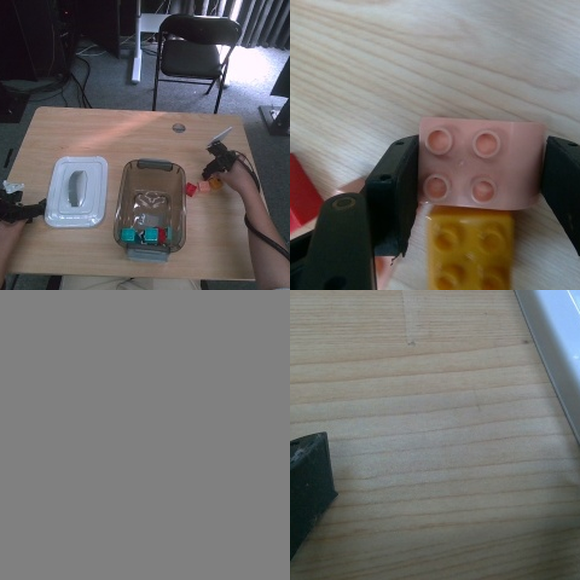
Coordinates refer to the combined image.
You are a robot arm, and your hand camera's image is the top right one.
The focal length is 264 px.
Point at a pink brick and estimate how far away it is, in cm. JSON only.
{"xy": [480, 163], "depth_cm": 8.7}
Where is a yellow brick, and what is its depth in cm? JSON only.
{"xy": [470, 254], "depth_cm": 8.4}
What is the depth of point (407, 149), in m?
0.08
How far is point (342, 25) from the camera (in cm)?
11.1
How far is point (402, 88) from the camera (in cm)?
11.2
